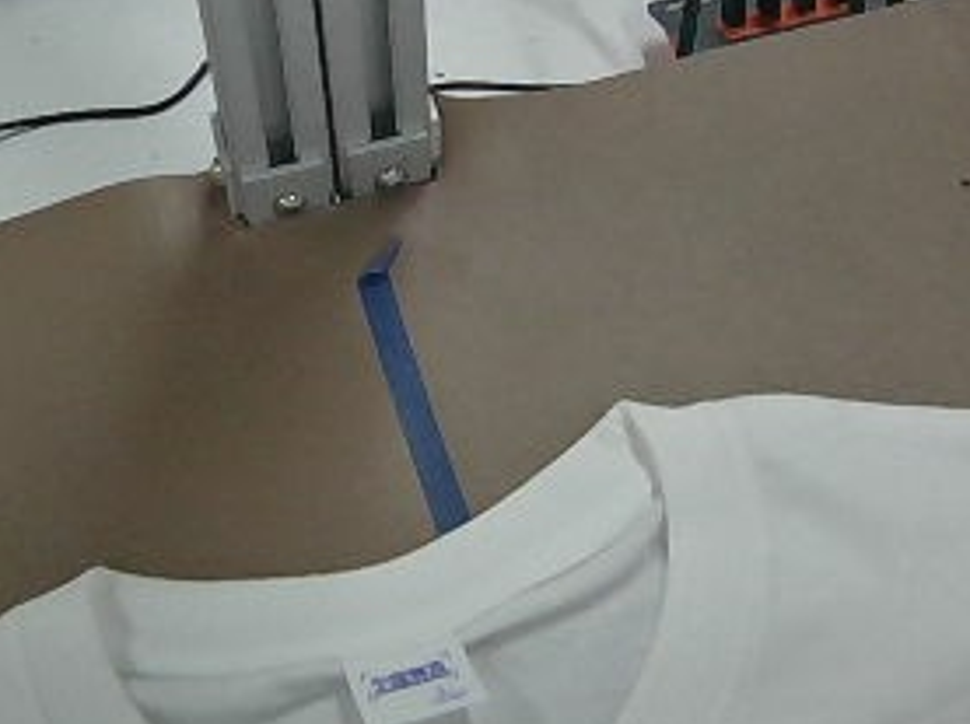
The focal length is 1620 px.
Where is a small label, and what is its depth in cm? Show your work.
Location: (428, 683)
Opposite edges: (356, 699), (471, 670)
Size in the image = √((471 - 356)² + (699 - 670)²) = 119 px
True size ≈ 2.9 cm
Depth = focal length × true size / size in the image = 1620 × 2.9 / 119 = 39.5 cm
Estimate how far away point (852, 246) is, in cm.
48.7
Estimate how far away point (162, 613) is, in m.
0.426
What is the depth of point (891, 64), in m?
0.533
